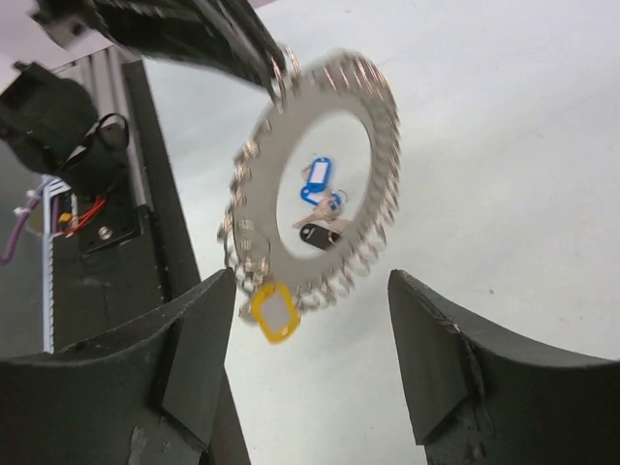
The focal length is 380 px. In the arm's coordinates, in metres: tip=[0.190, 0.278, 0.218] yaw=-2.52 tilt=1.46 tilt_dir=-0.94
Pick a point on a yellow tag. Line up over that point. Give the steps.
Yellow tag: at (274, 310)
Going straight down, the gripper lands at: (351, 383)
Error right in the picture ≈ -0.028 m
Error up in the picture ≈ 0.008 m
Picture right, in the arm's axes = (cos(yaw), sin(yaw)) = (cos(-2.52), sin(-2.52)) = (-0.813, -0.582)
Picture up, in the arm's axes = (-sin(yaw), cos(yaw)) = (0.582, -0.813)
Move = error right × picture right + error up × picture up = -0.028 × (-0.813, -0.582) + 0.008 × (0.582, -0.813) = (0.027, 0.010) m
Target = tip + move = (0.190, 0.278) + (0.027, 0.010) = (0.217, 0.288) m
Length of the move = √(0.027² + 0.010²) = 0.029 m
Lined up before the move (within 0.02 m)? 0.029 ≥ 0.02, so no
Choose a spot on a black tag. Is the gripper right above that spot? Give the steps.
Black tag: at (313, 234)
Going straight down, the gripper lands at: (351, 383)
Error right in the picture ≈ -0.030 m
Error up in the picture ≈ 0.145 m
Picture right, in the arm's axes = (cos(yaw), sin(yaw)) = (cos(-2.52), sin(-2.52)) = (-0.813, -0.582)
Picture up, in the arm's axes = (-sin(yaw), cos(yaw)) = (0.582, -0.813)
Move = error right × picture right + error up × picture up = -0.030 × (-0.813, -0.582) + 0.145 × (0.582, -0.813) = (0.109, -0.100) m
Target = tip + move = (0.190, 0.278) + (0.109, -0.100) = (0.299, 0.178) m
Length of the move = √(0.109² + (-0.100)²) = 0.148 m
Lined up (within 0.02 m)? 0.148 ≥ 0.02, so no
